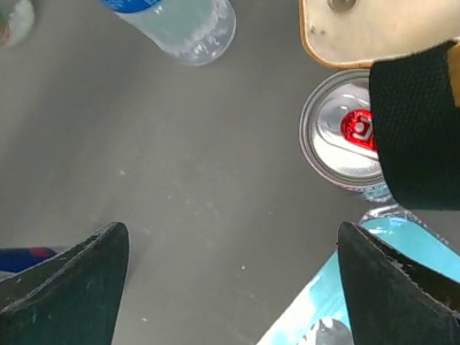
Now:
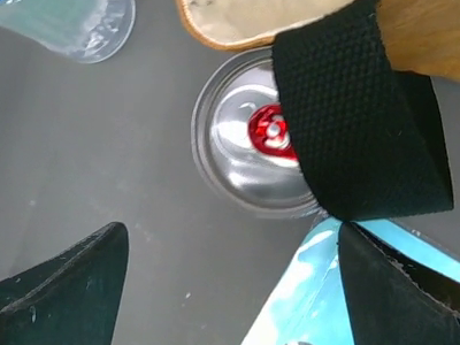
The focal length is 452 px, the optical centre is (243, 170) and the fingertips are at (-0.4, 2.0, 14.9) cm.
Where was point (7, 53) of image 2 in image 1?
[119, 47]
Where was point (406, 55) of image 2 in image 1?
out of view
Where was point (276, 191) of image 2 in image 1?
[356, 171]
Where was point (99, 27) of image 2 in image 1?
[206, 38]
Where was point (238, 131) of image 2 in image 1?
[334, 124]
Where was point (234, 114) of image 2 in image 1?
[332, 112]
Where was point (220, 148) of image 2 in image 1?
[319, 135]
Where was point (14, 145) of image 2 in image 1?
[114, 122]
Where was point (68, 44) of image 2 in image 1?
[179, 47]
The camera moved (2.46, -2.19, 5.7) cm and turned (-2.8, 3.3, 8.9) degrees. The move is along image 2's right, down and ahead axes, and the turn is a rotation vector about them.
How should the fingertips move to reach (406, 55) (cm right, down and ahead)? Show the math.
Match in image 1: out of view, so can't triangulate
Depth by eye ≈ 17.9 cm
Right of the camera = (x − centre x) × depth ÷ focal length = (406 − 243) × 17.9 ÷ 452 = 6.5 cm
Down from the camera = (y − centre y) × depth ÷ focal length = (55 − 170) × 17.9 ÷ 452 = -4.6 cm
Offset = (right, down, depth) − fingertips = (6.5, -4.6, 17.9) − (-0.4, 2.0, 14.9) = (6.9, -6.6, 3.0) cm
Would the fingertips close on that exact spot? no
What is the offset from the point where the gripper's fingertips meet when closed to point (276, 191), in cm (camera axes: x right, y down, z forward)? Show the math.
Match in image 1: (356, 171)
Lens distortion: small
With the camera's turn undone = (356, 171) rotated by (2.8, -3.3, -8.9) degrees = (326, 134)
Disparity in y = 134 − 191 = -57 px
Pixels from centre = 134 − 170 = -36 px
Depth = (focal length × move down − pixels from centre × move ahead) ÷ disparity = (452 × (-2.19) − (-36) × 5.7) ÷ (-57) = (-989.88 − (-205.2)) ÷ (-57) = -784.68 ÷ (-57) = 13.8 cm
Right of the camera = (x − centre x) × depth ÷ focal length = (276 − 243) × 13.8 ÷ 452 = 1.0 cm
Down from the camera = (y − centre y) × depth ÷ focal length = (191 − 170) × 13.8 ÷ 452 = 0.6 cm
Offset = (right, down, depth) − fingertips = (1.0, 0.6, 13.8) − (-0.4, 2.0, 14.9) = (1.4, -1.4, -1.1) cm
Would the fingertips close on that exact spot? maybe
